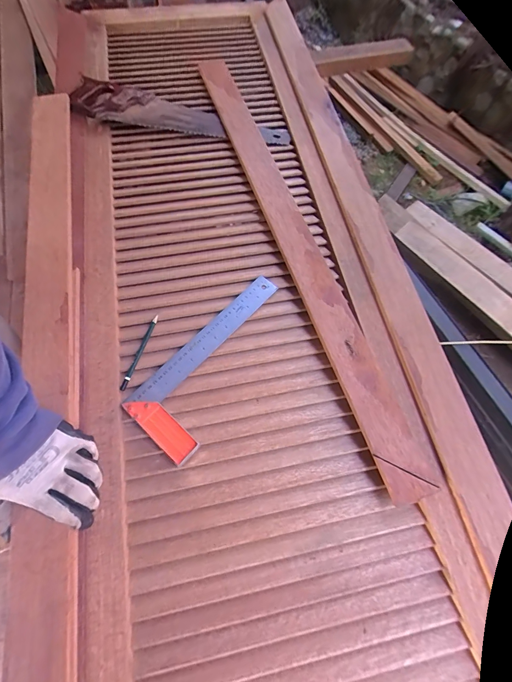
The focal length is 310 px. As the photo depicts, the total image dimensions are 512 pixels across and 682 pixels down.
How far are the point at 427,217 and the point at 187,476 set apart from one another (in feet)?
6.491

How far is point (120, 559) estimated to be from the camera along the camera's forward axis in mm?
378

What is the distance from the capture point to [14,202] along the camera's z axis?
115.6cm

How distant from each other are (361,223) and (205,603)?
1.984ft

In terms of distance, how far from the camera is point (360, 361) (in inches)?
18.29

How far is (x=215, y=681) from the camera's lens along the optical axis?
0.343 m

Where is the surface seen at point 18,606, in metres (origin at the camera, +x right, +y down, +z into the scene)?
(-0.249, 0.279, 0.329)

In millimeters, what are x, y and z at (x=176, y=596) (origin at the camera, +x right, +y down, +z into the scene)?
(-95, 305, 374)

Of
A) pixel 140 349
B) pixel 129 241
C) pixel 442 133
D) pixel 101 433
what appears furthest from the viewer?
pixel 442 133

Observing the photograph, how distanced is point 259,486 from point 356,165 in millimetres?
589

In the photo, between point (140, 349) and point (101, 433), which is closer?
point (101, 433)

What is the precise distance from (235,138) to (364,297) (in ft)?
1.336

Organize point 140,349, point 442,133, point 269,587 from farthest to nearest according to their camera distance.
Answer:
point 442,133 > point 140,349 > point 269,587

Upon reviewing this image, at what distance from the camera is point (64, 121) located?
0.579 m

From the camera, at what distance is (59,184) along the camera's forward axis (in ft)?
1.760

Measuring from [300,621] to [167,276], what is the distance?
520 mm

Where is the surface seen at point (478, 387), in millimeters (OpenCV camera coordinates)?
(945, 199, 1332)

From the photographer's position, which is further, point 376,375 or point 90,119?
point 90,119

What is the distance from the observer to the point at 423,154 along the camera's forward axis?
2194 mm

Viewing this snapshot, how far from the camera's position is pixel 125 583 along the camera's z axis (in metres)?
0.371

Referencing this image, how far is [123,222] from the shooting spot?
59.0 centimetres

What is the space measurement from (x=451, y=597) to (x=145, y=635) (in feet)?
1.190

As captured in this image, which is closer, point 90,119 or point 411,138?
point 90,119
